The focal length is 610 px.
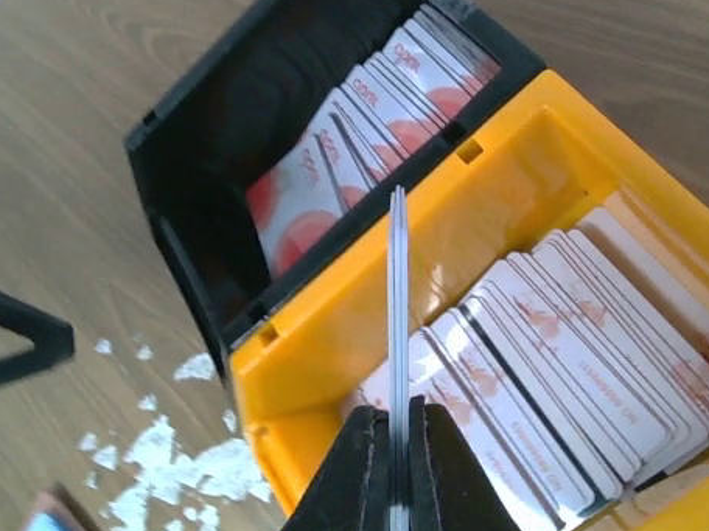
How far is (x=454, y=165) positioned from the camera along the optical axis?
0.606 ft

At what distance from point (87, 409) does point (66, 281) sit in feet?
0.280

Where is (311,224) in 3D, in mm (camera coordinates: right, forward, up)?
(-20, 286, 19)

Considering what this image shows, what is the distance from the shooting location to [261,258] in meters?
0.314

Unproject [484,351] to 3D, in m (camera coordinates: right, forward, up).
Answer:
(0.050, 0.233, -0.033)

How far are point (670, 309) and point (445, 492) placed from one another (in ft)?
0.579

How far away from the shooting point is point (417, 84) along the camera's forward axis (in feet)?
0.887

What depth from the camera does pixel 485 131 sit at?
18.2 centimetres

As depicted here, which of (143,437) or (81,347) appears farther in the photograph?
(81,347)

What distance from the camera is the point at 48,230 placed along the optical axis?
1.364 feet

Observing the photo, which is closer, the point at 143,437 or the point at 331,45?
the point at 331,45

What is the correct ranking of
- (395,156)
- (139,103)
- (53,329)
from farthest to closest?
1. (139,103)
2. (395,156)
3. (53,329)

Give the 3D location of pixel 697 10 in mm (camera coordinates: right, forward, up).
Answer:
(141, 234, 105)

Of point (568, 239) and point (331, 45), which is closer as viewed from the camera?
point (568, 239)

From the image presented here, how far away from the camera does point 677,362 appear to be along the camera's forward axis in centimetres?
19.9

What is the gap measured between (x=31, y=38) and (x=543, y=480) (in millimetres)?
499

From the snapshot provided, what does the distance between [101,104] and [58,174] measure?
0.057 meters

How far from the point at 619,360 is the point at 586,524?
5.6cm

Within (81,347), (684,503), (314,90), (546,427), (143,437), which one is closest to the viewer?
(684,503)

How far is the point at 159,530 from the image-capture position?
12.23 inches

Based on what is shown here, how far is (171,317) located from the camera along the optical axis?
34.0 centimetres

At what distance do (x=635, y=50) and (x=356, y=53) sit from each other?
12.5 centimetres

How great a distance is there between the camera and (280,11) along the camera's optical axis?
249mm
